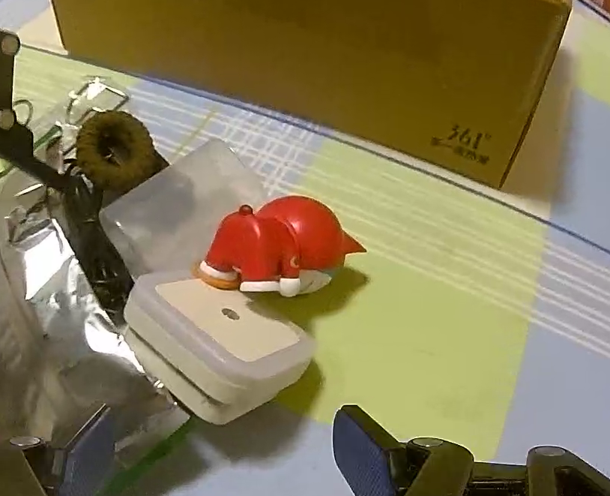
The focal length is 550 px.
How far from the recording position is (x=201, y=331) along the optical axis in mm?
199

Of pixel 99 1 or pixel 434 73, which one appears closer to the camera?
pixel 434 73

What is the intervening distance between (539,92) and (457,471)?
0.248 meters

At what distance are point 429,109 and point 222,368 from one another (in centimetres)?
20.2

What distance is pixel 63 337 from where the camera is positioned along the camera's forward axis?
7.47 inches

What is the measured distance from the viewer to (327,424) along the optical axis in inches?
9.26

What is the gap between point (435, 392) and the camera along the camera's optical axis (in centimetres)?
24.9

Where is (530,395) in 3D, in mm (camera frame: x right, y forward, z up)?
(112, 252, -69)

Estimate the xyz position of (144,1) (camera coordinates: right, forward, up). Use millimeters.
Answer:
(-99, 329, 162)

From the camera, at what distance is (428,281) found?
0.949ft

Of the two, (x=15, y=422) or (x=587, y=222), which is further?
(x=587, y=222)

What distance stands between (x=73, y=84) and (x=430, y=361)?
0.306 metres

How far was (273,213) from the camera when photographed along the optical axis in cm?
24.6

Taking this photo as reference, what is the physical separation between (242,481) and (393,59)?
0.228 metres

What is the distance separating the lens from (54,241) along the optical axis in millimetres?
208

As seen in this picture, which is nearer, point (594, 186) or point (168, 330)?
point (168, 330)

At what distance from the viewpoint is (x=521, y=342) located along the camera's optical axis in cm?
27.0

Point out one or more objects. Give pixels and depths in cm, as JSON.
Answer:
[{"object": "cardboard box", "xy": [301, 11], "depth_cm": 29.6}, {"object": "white case", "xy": [222, 341], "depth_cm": 20.0}]
